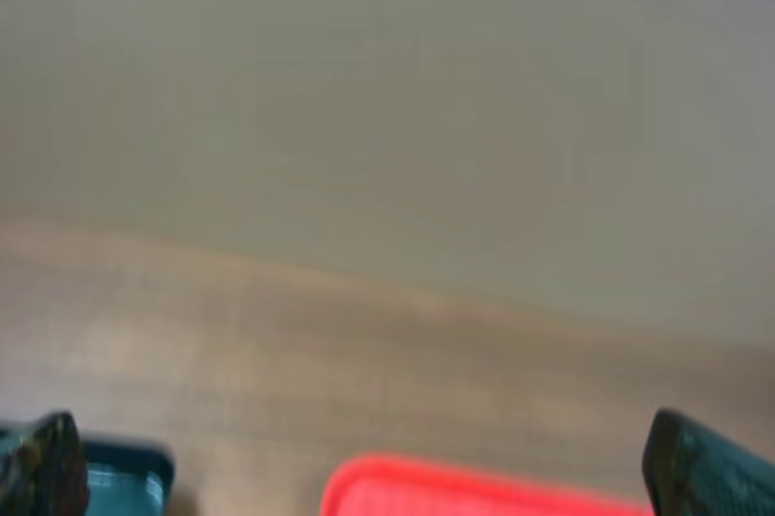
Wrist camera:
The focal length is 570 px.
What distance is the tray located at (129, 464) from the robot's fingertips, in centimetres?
~37.5 centimetres
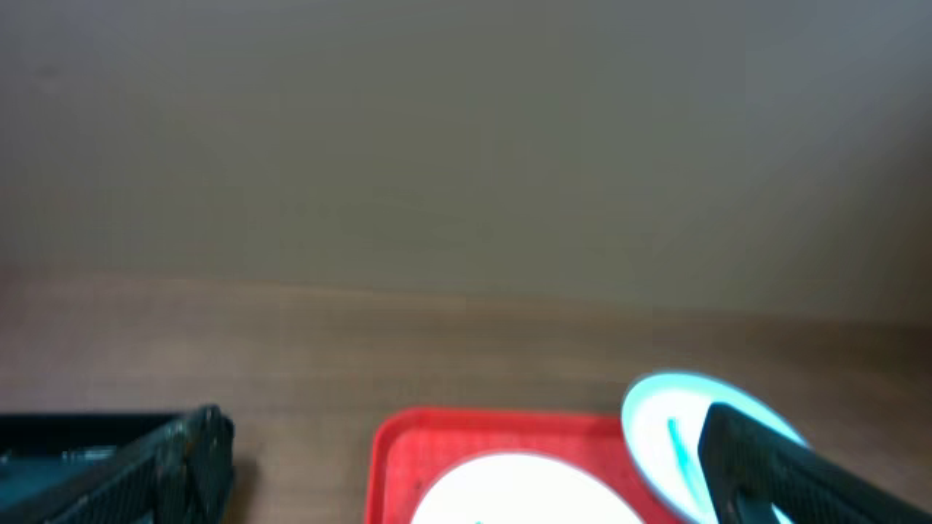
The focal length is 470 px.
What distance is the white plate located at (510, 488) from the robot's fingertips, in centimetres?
~33.0 centimetres
